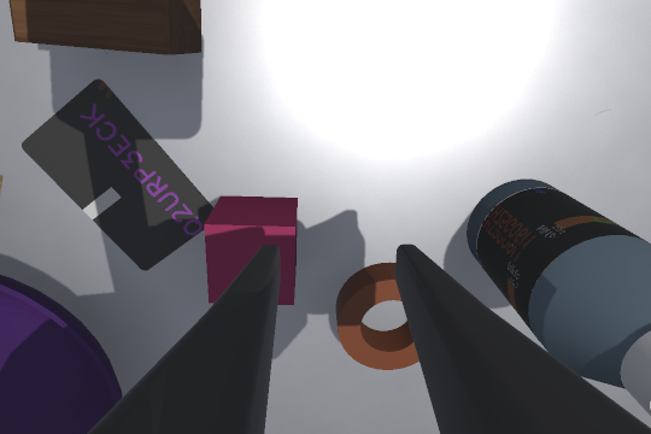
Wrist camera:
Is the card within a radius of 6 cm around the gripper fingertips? No.
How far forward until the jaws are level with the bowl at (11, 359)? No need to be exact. 6 cm.
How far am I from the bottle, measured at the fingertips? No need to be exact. 9 cm.
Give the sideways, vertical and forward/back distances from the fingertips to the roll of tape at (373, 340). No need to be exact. Right by 2 cm, down by 8 cm, forward by 5 cm.
